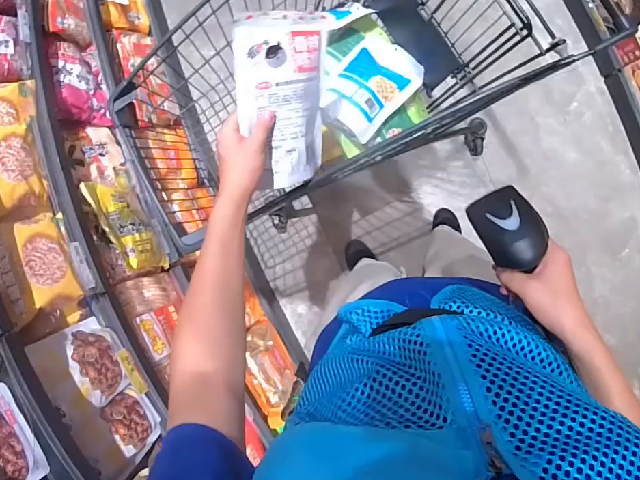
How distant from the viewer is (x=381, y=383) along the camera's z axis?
12.89 inches

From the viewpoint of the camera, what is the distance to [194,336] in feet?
1.31

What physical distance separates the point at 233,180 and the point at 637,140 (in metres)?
1.41

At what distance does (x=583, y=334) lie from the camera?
35.0cm

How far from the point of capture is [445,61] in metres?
0.76

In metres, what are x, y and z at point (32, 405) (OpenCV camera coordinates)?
(-0.407, 0.230, 0.447)

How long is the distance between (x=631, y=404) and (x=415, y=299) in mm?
274

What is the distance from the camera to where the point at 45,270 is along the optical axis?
1.985 ft

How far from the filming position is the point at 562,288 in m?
0.37

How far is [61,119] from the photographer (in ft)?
2.53

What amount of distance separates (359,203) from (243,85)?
35.74 inches

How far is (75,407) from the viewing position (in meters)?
0.56

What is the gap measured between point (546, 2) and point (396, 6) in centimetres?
90.4

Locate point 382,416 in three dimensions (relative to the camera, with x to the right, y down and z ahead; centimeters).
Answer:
(4.5, 13.4, 29.4)

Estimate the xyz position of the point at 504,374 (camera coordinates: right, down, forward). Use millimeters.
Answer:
(130, 99, 269)

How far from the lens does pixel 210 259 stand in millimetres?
455
